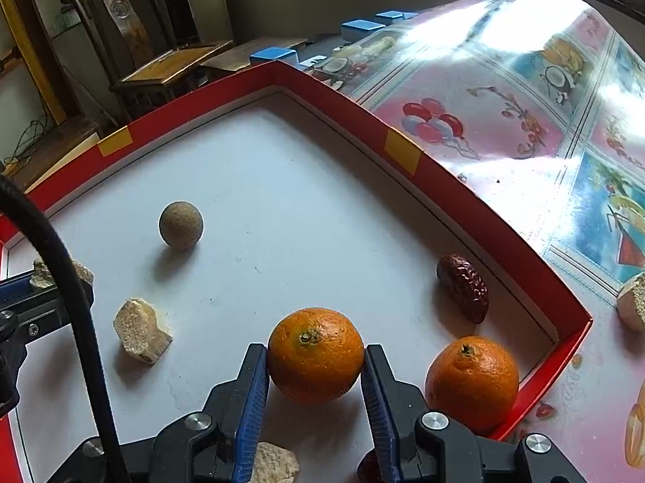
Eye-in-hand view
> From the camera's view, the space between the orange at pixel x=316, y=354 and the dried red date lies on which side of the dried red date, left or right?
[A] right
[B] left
B
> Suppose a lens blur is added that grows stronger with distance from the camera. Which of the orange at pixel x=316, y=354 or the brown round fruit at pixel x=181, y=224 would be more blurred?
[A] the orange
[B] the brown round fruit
B
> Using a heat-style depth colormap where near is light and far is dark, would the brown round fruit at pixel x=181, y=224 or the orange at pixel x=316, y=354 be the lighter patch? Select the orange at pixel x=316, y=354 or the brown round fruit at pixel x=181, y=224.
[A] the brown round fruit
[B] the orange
B
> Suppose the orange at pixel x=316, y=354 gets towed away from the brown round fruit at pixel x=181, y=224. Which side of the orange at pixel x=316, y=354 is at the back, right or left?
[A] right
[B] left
B
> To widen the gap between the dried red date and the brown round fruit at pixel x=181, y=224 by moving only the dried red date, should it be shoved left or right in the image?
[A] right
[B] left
A
